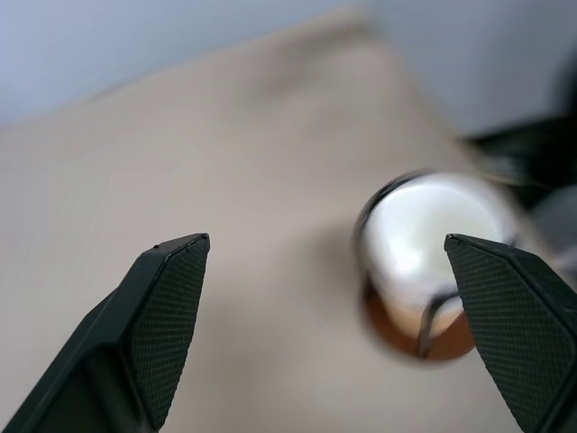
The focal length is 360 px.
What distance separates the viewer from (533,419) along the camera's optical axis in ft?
0.221

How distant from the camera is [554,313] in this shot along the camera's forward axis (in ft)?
0.205

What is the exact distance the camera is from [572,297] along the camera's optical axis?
66 millimetres

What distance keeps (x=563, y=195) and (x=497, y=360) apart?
47.3 cm

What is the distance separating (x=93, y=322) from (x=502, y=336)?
0.273 feet

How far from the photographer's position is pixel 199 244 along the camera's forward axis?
0.314ft

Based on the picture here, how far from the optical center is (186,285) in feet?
0.279

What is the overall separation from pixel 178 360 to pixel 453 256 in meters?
0.079

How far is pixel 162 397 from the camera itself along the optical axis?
71mm

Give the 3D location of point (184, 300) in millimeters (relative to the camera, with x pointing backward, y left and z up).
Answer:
(-83, 24, -19)

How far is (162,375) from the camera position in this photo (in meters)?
0.070

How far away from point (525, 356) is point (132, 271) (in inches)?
3.19

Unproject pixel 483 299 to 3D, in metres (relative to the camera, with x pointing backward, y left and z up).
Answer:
(-0.085, -0.047, -0.020)

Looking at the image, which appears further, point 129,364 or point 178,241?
point 178,241

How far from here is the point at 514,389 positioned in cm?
7.3

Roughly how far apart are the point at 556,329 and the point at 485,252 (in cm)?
2.6

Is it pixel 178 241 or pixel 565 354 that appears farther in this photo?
pixel 178 241

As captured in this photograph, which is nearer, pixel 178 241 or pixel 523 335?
pixel 523 335

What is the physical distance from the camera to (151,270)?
0.071 m

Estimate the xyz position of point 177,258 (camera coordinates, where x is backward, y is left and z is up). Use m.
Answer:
(-0.079, 0.025, -0.009)

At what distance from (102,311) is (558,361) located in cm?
8.1
